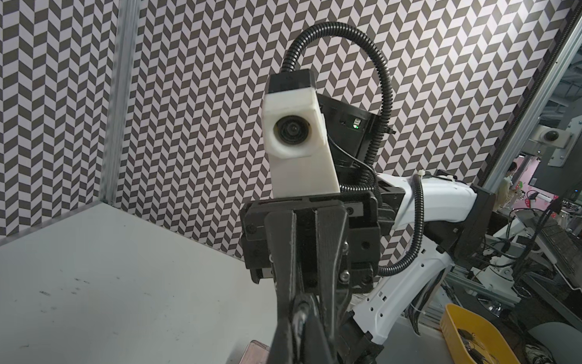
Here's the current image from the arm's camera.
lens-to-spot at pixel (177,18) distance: 26.3 in
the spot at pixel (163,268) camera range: 24.5 in
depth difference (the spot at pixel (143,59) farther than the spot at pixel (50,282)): 8.2 in
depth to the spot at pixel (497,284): 45.4 in
